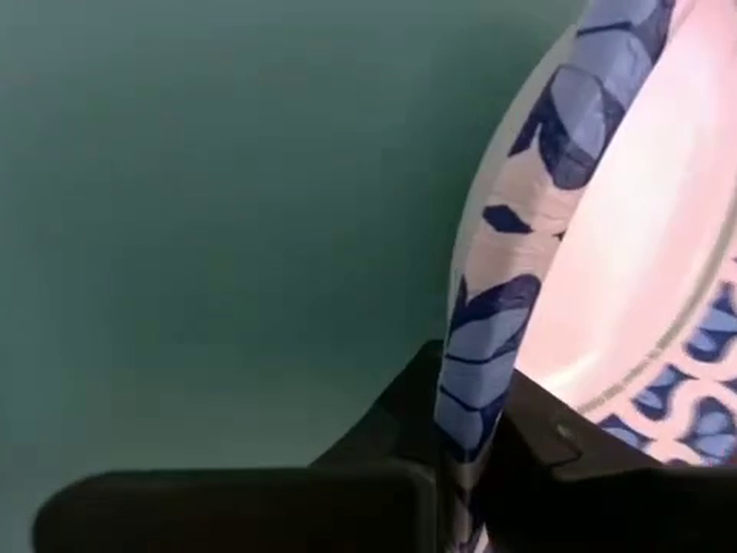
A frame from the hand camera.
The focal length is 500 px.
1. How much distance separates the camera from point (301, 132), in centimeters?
10.6 cm
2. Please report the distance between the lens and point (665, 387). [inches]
7.2 in
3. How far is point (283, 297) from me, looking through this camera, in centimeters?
11.2 cm
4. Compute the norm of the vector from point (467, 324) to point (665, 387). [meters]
0.157 m
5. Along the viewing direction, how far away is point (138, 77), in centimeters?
8.8 cm
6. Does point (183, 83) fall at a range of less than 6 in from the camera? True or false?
true
